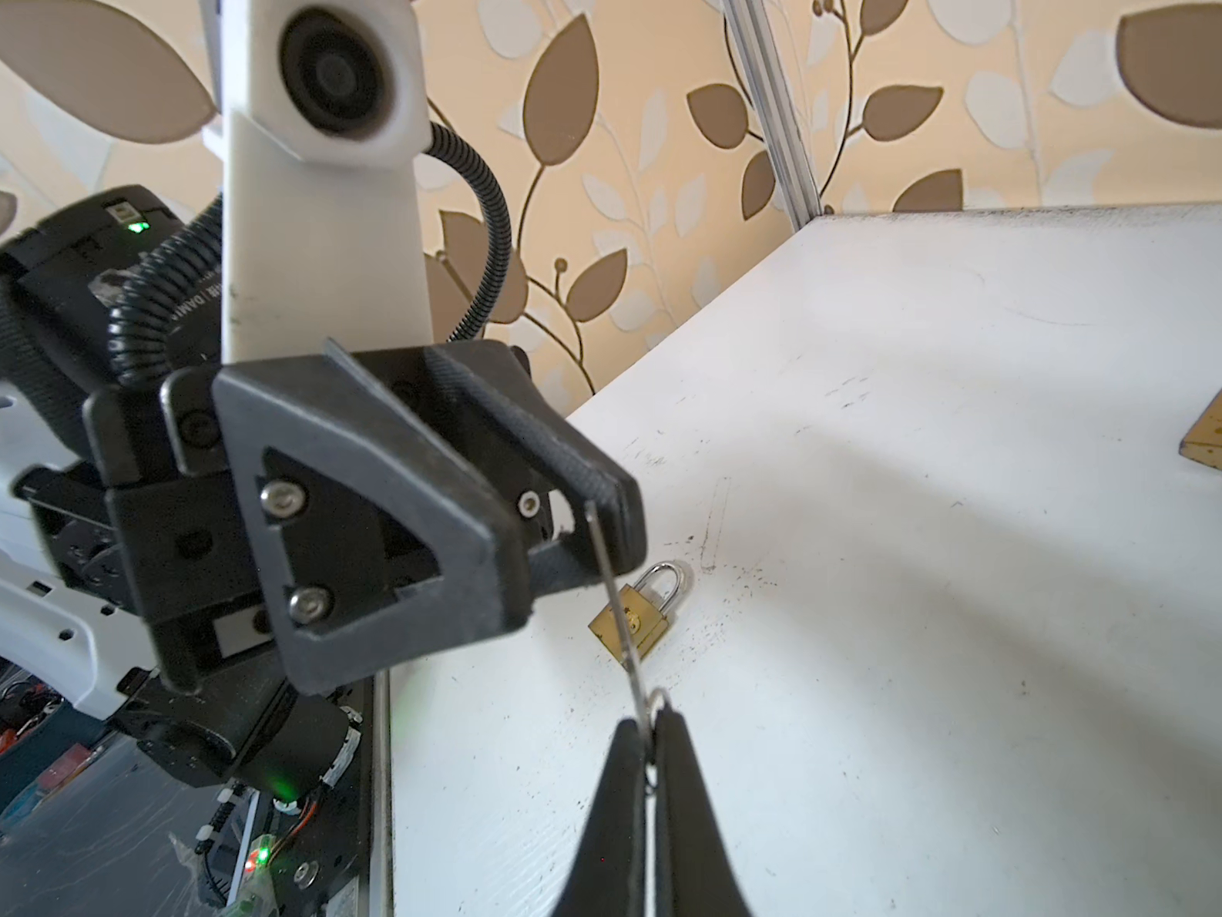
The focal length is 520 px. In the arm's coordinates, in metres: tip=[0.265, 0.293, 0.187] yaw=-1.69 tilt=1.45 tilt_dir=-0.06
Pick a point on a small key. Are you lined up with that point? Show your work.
Small key: at (604, 561)
Where the gripper would land if lowered vertically: (643, 744)
Error right in the image ≈ 0.008 m (as if seen from straight overhead; perspective puts the point's pixel left of the landing spot)
Error up in the image ≈ 0.013 m
Image right, in the arm's axes = (cos(yaw), sin(yaw)) = (cos(-1.69), sin(-1.69)) = (-0.119, -0.993)
Image up, in the arm's axes = (-sin(yaw), cos(yaw)) = (0.993, -0.119)
Move = error right * image right + error up * image up = 0.008 * (-0.119, -0.993) + 0.013 * (0.993, -0.119) = (0.012, -0.009) m
New position = tip + move = (0.265, 0.293) + (0.012, -0.009) = (0.277, 0.284) m
Distance to move = sqrt(0.012^2 + (-0.009)^2) = 0.015 m
Lined up (within 0.02 m)? 0.015 < 0.02, so yes
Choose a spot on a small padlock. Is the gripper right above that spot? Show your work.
Small padlock: at (650, 623)
Where the gripper would land if lowered vertically: (643, 744)
Error right in the image ≈ -0.076 m
Error up in the image ≈ 0.170 m
Image right, in the arm's axes = (cos(yaw), sin(yaw)) = (cos(-1.69), sin(-1.69)) = (-0.119, -0.993)
Image up, in the arm's axes = (-sin(yaw), cos(yaw)) = (0.993, -0.119)
Move = error right * image right + error up * image up = -0.076 * (-0.119, -0.993) + 0.170 * (0.993, -0.119) = (0.178, 0.055) m
New position = tip + move = (0.265, 0.293) + (0.178, 0.055) = (0.443, 0.348) m
Distance to move = sqrt(0.178^2 + 0.055^2) = 0.186 m
Lined up (within 0.02 m)? 0.186 >= 0.02, so no
